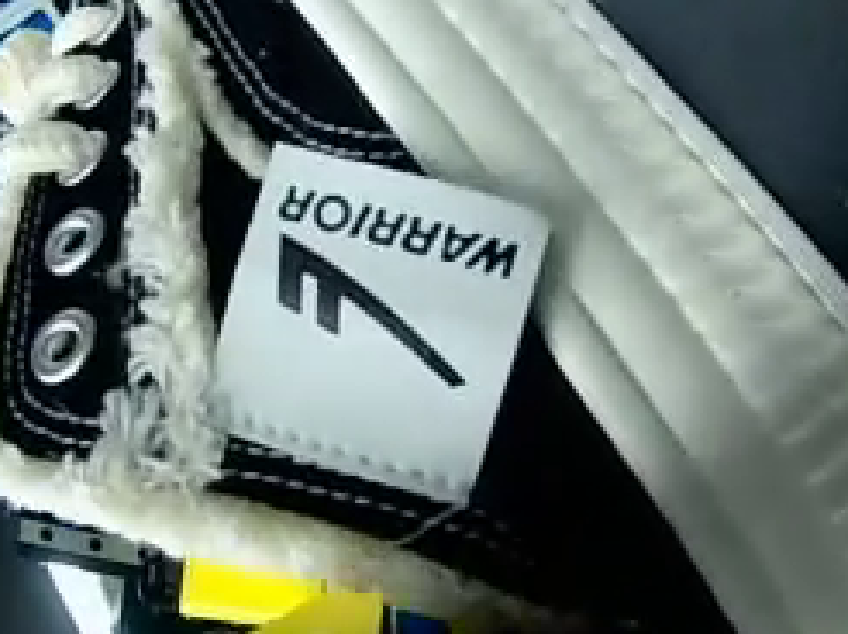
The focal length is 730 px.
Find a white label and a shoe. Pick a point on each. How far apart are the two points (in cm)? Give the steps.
White label: pixel (380, 284), depth ≈ 8.4 cm
Shoe: pixel (725, 484), depth ≈ 7.5 cm
Gap in the image plane ≈ 4.6 cm
Depth gap = 8.4 - 7.5 = 0.9 cm
Distance = sqrt(gap in the image plane^2 + depth gap^2) = sqrt(4.6^2 + 0.9^2) = 4.7 cm
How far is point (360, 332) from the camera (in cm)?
8.4
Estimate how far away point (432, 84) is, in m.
0.09
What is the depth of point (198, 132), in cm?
10.8
